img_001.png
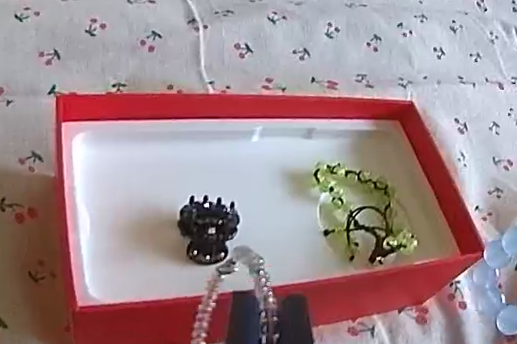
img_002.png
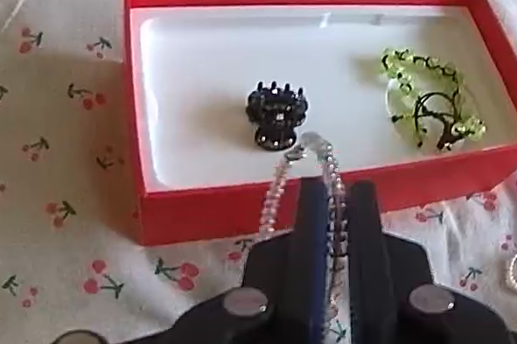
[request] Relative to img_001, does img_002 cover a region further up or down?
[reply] Down
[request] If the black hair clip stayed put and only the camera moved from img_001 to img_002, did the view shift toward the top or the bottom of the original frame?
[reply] The bottom
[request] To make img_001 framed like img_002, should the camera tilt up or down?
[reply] Down
